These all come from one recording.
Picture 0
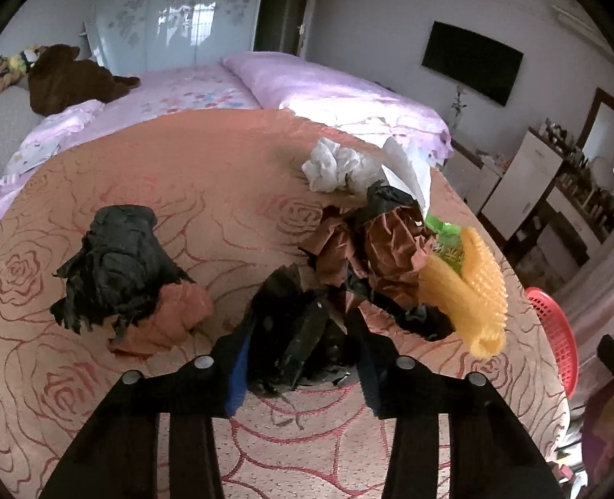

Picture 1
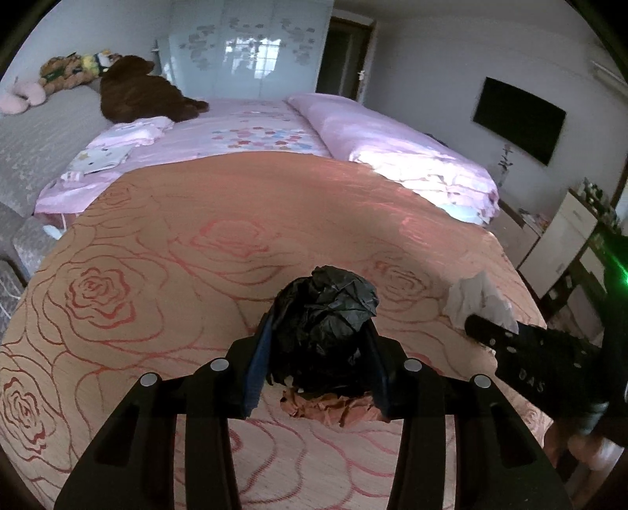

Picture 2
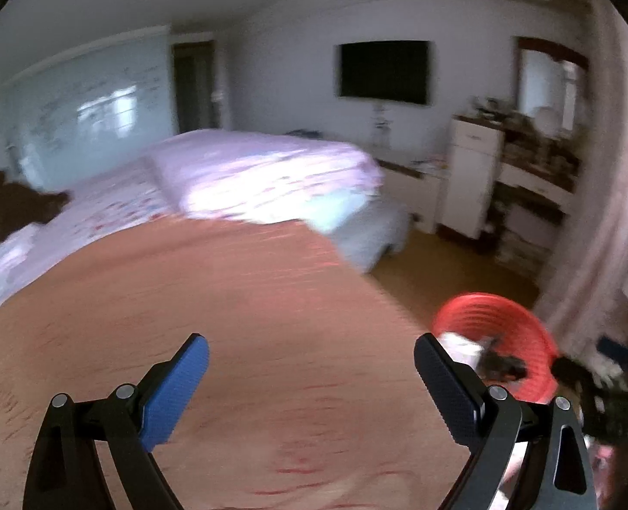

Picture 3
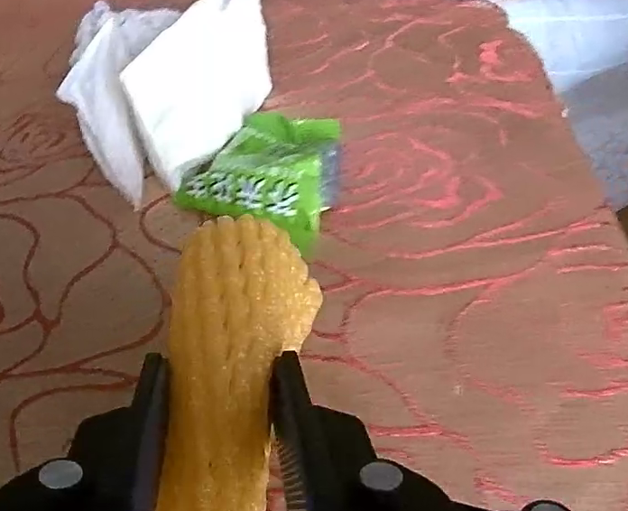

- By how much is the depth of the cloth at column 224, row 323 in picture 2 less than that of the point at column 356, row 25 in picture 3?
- 2.1 in.
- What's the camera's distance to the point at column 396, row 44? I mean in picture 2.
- 58.5 in.
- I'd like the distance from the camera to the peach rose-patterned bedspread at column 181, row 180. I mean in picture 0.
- 7.9 in.
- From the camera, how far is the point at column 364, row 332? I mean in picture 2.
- 9.6 in.
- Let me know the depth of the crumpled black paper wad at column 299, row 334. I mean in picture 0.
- 3.7 in.
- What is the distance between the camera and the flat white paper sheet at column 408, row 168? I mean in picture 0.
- 6.3 in.
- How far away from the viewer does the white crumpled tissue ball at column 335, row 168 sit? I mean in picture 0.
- 7.9 in.
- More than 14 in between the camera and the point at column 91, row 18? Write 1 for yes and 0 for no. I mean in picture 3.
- 0
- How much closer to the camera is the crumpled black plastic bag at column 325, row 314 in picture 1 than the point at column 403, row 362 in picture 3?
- 2.2 in.
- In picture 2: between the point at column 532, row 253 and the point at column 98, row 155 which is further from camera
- The point at column 98, row 155.
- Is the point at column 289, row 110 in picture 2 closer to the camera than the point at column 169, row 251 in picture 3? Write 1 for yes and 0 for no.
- 0
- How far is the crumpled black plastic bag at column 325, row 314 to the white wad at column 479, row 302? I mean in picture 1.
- 5.8 in.
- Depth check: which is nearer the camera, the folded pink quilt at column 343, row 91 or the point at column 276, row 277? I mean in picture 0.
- The point at column 276, row 277.
